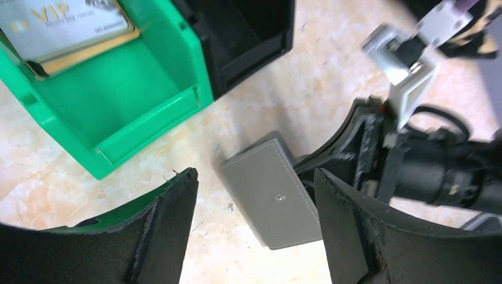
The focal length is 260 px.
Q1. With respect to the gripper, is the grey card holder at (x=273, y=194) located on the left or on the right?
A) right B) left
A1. A

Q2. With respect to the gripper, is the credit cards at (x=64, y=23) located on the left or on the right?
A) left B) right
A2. A

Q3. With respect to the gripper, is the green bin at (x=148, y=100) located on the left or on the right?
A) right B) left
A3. B

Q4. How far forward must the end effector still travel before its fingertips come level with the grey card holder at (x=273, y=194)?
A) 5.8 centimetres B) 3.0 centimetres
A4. B

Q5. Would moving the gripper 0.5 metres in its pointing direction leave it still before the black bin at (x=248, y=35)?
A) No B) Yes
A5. A

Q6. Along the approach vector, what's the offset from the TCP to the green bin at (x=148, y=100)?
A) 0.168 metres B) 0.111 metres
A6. B

